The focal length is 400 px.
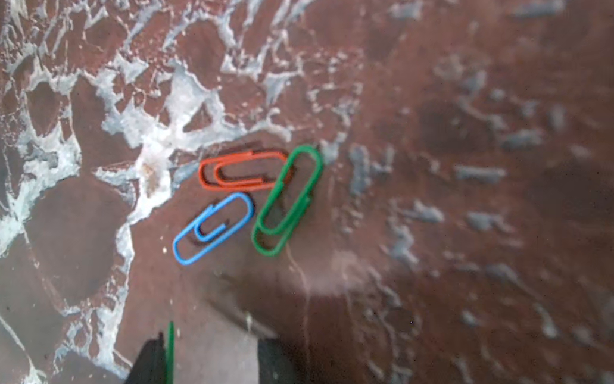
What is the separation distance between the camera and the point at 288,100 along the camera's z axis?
90mm

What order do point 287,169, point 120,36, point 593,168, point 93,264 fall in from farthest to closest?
point 93,264
point 120,36
point 287,169
point 593,168

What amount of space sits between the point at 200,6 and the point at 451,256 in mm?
76

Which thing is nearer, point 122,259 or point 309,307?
point 309,307

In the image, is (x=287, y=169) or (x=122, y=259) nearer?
(x=287, y=169)

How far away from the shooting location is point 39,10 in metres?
0.130

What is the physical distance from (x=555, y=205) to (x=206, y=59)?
0.245 ft

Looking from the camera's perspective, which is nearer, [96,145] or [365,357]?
[365,357]

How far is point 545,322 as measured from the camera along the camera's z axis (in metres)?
0.078

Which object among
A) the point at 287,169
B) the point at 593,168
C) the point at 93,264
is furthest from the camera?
the point at 93,264

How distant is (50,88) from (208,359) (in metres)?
0.108

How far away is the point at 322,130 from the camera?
0.088 m

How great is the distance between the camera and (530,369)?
0.263 feet

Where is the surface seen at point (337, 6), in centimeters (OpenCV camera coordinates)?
(0.6, -3.5, 8.1)

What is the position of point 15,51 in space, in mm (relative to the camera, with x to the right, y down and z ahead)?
(-124, -55, 143)

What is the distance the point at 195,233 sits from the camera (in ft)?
0.356

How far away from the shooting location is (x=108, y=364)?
143mm

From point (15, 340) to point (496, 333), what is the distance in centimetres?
20.6

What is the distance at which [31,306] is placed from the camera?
0.551ft

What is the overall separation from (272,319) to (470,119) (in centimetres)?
6.1

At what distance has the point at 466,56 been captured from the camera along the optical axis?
0.074 meters

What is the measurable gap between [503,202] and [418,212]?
0.043 feet

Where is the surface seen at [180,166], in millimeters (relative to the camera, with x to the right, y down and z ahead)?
(-36, -7, 109)
